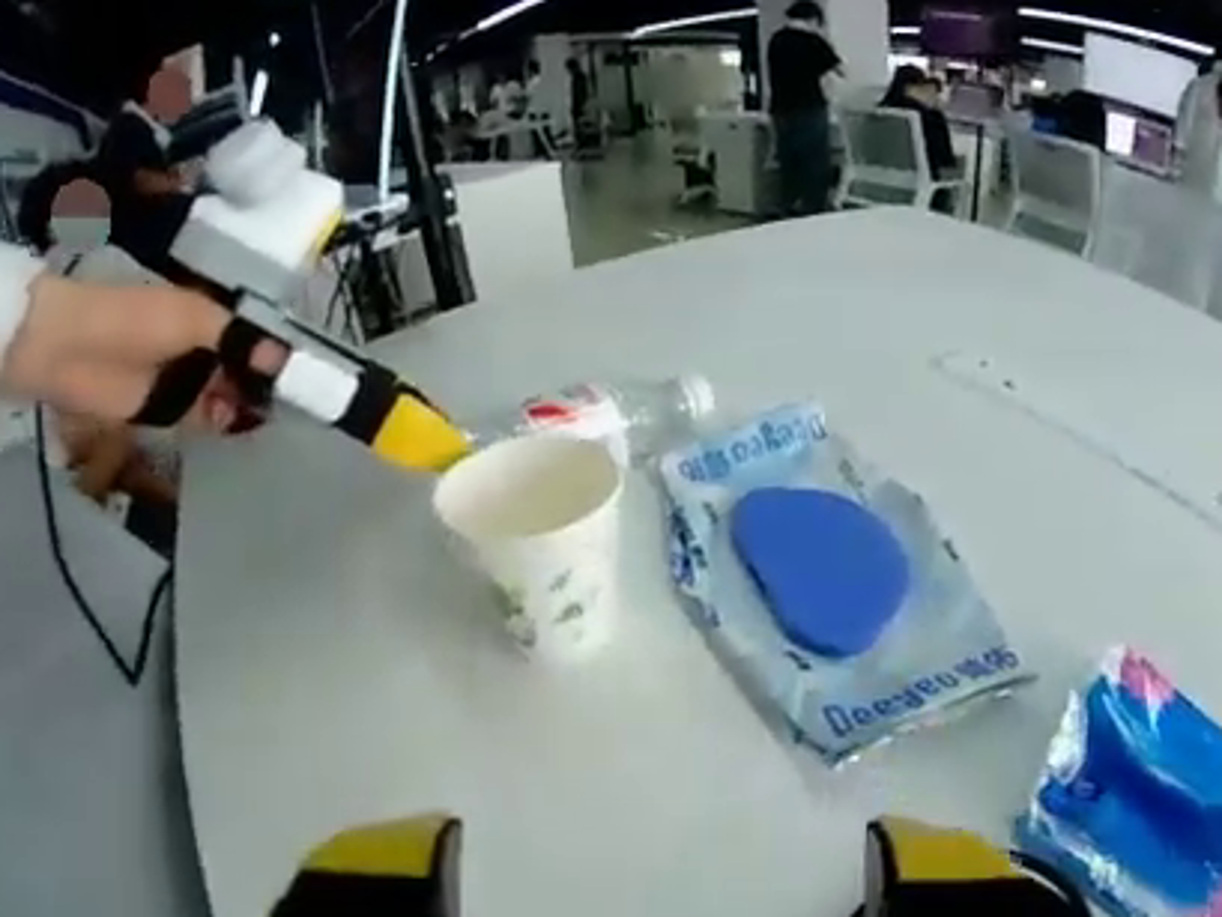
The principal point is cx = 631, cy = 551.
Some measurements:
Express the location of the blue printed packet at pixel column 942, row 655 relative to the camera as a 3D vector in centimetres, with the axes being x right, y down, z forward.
(12.1, 4.4, 24.2)
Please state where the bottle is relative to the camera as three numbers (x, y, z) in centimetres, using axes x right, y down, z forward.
(-0.9, -7.6, 34.6)
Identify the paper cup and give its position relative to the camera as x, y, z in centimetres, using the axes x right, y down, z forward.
(-5.3, -2.0, 26.6)
